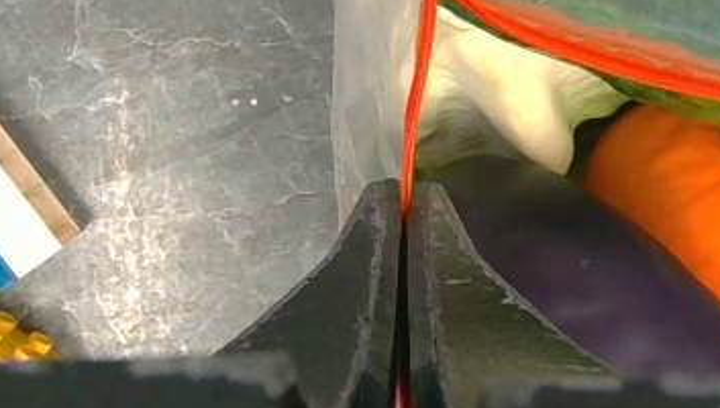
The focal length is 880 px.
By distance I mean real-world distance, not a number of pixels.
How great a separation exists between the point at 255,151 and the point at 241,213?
26 millimetres

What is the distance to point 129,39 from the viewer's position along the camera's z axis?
352 mm

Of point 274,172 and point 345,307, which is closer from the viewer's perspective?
point 345,307

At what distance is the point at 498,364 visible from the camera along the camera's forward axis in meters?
0.079

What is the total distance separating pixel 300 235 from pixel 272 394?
332 mm

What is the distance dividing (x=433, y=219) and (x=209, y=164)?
0.246 metres

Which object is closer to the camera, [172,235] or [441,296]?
[441,296]

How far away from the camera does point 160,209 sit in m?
0.363

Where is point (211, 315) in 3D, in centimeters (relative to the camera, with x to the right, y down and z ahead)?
(-6.0, 4.4, 37.1)

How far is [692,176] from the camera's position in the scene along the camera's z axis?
24.2 cm

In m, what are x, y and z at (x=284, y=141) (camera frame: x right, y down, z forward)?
(-0.030, -0.026, 0.362)

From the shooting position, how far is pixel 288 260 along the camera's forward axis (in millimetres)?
370

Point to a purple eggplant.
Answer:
[600,286]

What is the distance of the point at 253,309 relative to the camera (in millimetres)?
372

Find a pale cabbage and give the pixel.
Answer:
(510, 107)

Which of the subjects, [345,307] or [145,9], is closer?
[345,307]

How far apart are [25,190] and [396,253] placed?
0.836 feet

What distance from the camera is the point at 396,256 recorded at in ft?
0.380

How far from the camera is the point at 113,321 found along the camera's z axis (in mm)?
369
